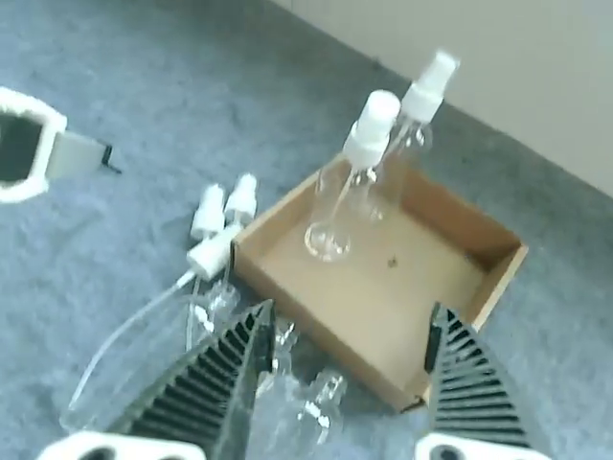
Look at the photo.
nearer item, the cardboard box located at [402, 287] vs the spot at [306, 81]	the cardboard box located at [402, 287]
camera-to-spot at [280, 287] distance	26.3 cm
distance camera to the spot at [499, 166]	42.2 cm
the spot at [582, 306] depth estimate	34.2 cm
